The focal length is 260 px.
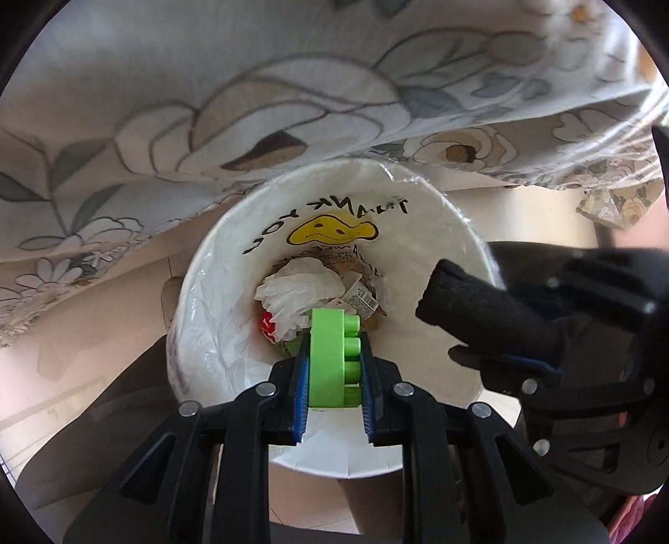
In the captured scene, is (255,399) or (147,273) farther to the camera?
(147,273)

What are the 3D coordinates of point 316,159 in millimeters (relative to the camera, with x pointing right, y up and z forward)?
(-8, 47, 93)

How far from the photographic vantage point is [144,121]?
3.0cm

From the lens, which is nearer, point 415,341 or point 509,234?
point 415,341

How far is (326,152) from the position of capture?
0.280ft

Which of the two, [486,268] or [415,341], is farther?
[415,341]

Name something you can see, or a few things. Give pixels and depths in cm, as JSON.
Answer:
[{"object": "white trash bin", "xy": [455, 234], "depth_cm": 19.7}, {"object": "floral bedspread", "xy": [292, 83], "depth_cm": 3.9}, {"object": "green toy brick", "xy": [330, 360], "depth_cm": 9.7}]

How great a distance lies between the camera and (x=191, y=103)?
0.108 feet

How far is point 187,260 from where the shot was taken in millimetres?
409

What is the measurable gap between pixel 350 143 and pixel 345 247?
262 mm

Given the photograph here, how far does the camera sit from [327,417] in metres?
0.223

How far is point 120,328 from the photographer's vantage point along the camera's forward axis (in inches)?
15.07

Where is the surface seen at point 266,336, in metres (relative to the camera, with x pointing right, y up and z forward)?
(-0.098, -0.080, 0.337)

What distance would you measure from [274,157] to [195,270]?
108 mm

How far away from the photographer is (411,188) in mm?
190

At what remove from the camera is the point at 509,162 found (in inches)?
5.70

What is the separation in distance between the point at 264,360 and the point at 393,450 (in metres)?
0.168

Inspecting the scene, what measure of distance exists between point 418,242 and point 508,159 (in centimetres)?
12.2
